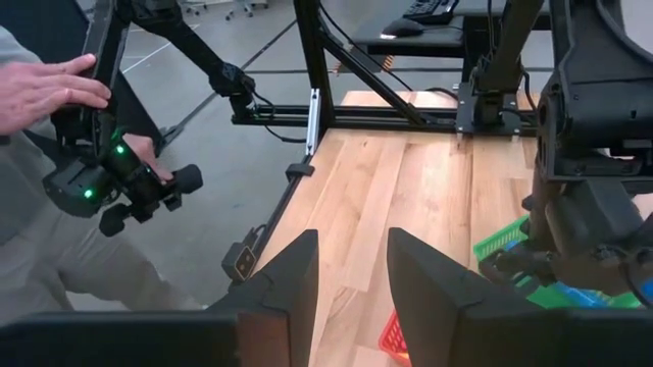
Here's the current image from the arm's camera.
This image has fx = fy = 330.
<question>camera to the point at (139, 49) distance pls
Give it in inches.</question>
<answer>The camera is 159.7 in from the point at (139, 49).</answer>
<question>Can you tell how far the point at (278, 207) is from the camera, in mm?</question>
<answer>Its depth is about 653 mm.</answer>
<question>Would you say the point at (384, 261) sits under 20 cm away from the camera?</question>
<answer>no</answer>
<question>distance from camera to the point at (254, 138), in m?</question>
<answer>The depth is 2.385 m.</answer>
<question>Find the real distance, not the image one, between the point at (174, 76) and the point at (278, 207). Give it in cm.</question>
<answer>It's about 332.8 cm.</answer>
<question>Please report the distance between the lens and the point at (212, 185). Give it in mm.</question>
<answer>Somewhere near 2071 mm.</answer>
